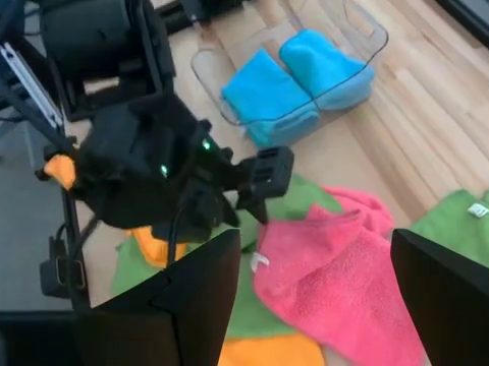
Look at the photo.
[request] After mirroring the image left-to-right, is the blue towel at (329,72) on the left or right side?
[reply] left
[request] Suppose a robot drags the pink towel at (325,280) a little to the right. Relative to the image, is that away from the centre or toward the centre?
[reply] away from the centre
